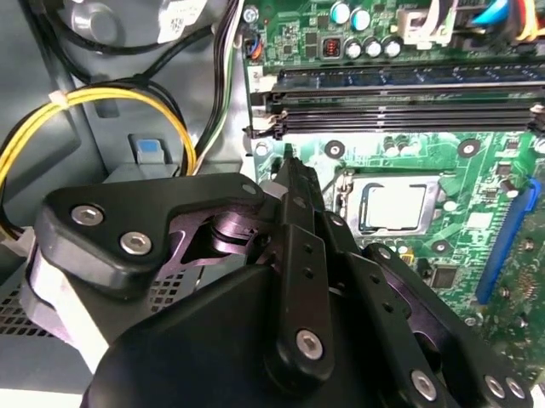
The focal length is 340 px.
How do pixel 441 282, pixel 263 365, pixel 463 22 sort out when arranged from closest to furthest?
pixel 263 365 → pixel 463 22 → pixel 441 282

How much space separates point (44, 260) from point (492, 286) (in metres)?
0.261

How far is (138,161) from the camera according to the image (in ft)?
0.749

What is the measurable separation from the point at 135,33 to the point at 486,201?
0.754ft

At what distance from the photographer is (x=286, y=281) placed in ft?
0.252

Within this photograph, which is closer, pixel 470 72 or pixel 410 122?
pixel 470 72

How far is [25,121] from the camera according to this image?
12.8 centimetres

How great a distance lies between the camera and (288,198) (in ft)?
0.398

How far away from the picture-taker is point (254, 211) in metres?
0.113

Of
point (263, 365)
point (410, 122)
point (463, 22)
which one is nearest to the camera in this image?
point (263, 365)

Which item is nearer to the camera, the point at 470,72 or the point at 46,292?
the point at 46,292

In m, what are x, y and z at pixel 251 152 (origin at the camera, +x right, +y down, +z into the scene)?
(-0.013, -0.032, 0.217)

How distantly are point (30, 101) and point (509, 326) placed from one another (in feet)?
1.014

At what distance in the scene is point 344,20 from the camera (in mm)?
153

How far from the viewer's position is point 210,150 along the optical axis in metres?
0.217

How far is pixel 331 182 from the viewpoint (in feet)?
0.694

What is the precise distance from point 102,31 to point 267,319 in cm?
19.0

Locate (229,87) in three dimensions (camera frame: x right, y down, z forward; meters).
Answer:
(-0.022, -0.061, 0.178)

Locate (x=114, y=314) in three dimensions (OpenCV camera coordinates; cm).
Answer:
(-3.1, 2.2, 6.5)

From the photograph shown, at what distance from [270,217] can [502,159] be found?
0.156m

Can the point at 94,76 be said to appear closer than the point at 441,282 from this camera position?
Yes

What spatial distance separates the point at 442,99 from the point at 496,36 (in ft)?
0.159

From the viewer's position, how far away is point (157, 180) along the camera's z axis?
0.094 metres
